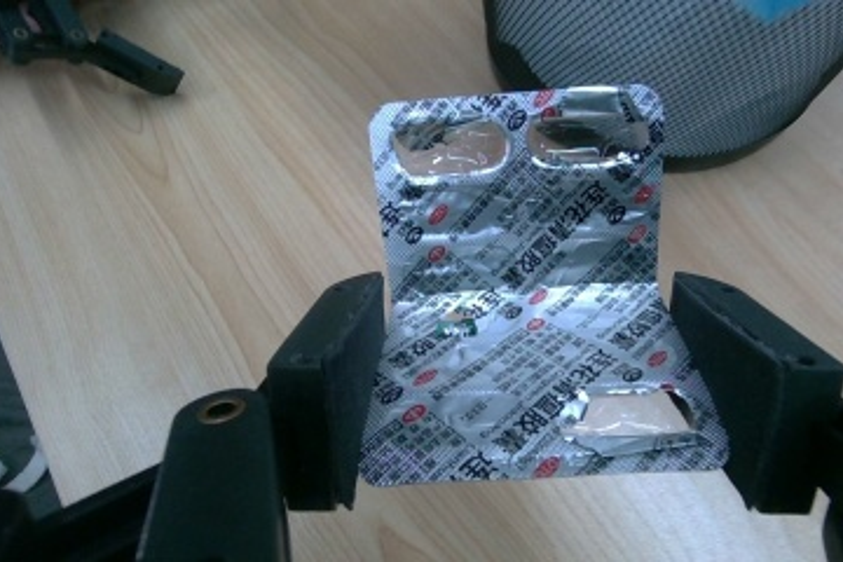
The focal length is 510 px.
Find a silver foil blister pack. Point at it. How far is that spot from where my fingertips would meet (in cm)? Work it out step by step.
Where the fingertips would meet: pixel (521, 310), depth ≈ 11.2 cm
Silver foil blister pack: pixel (518, 282), depth ≈ 11.2 cm
Ahead = object depth - fingertip depth = 11.2 - 11.2 = 0.0 cm
Right of the fingertips ≈ -0.1 cm
Down from the fingertips ≈ -0.6 cm
Straight-line distance = sqrt(ahead^2 + right^2 + down^2) = sqrt(0.0^2 + (-0.1)^2 + (-0.6)^2) = 0.6 cm
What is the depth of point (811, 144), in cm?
26.7
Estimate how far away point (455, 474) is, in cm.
8.2
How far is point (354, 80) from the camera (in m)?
0.296
